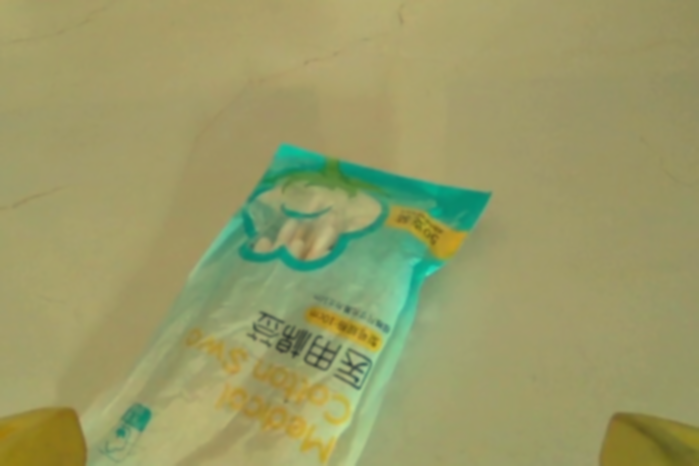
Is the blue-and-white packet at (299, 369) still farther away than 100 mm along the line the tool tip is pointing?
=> no
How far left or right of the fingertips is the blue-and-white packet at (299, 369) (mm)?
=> left by 13 mm
